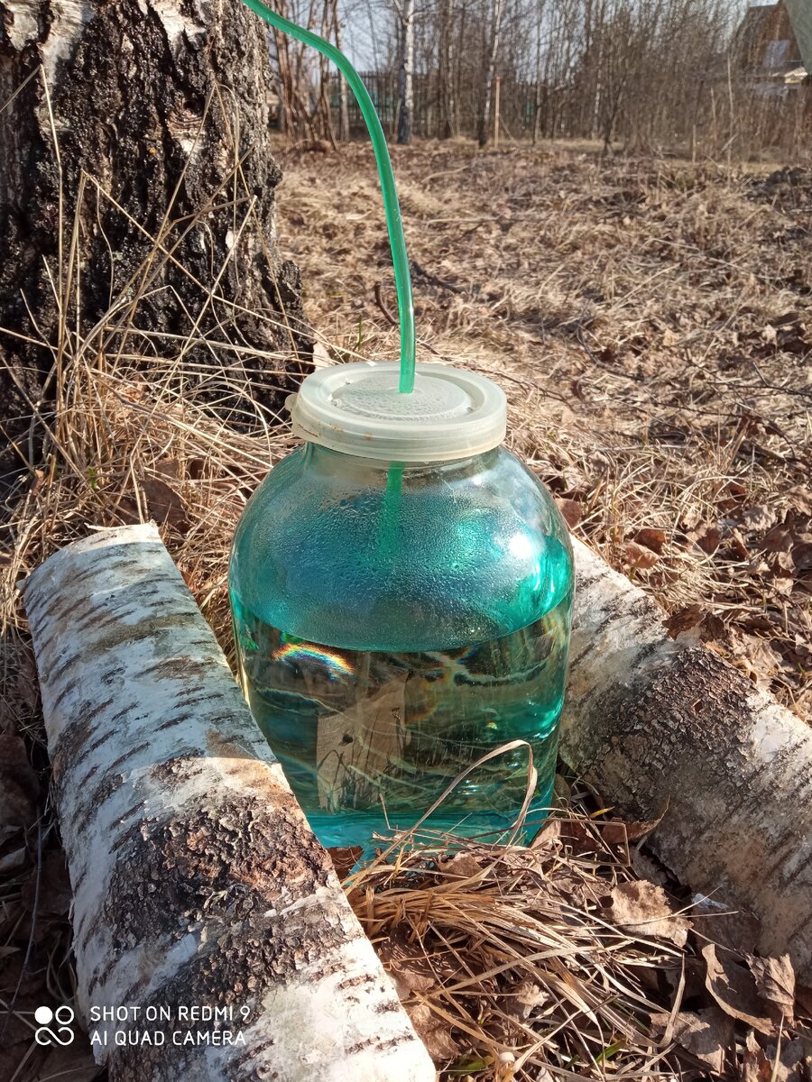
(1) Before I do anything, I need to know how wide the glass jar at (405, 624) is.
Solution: 15.0 centimetres
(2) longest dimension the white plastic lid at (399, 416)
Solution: 9.1 centimetres
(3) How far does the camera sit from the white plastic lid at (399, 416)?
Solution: 48.1 centimetres
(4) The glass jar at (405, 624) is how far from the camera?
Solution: 50.3 centimetres
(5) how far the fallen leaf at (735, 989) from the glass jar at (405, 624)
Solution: 22.4 centimetres
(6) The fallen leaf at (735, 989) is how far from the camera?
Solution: 52.4 centimetres
